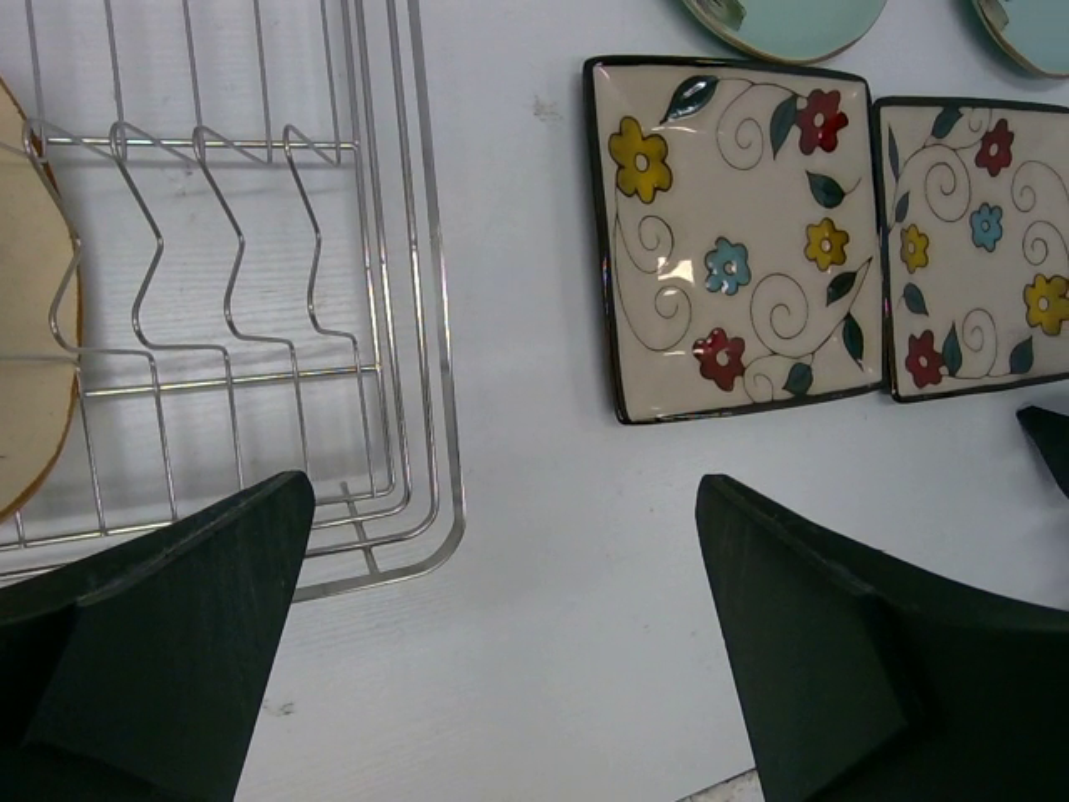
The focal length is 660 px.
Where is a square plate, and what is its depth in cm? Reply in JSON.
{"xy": [735, 234], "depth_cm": 39.9}
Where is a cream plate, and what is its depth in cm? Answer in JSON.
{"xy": [25, 385], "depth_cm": 27.5}
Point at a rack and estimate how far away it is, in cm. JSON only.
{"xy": [251, 251], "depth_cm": 32.1}
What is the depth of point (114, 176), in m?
0.300
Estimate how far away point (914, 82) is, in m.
0.463
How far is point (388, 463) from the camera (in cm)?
34.8
